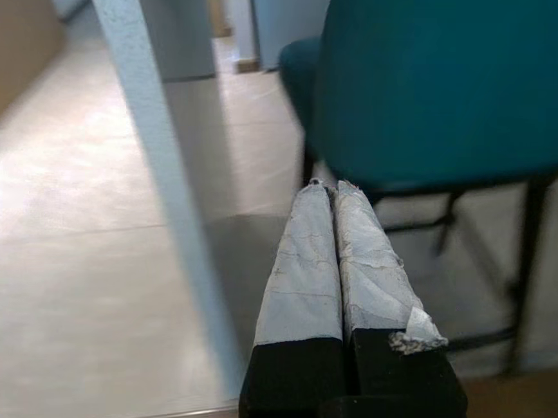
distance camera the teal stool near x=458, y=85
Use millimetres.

390 millimetres.

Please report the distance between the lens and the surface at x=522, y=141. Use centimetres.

45.7 centimetres.

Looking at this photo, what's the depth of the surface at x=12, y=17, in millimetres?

2164 millimetres.

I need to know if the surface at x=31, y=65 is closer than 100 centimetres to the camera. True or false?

False.

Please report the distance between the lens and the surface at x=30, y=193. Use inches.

60.5 inches.

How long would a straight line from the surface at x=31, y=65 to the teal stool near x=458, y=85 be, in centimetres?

252.8 centimetres.

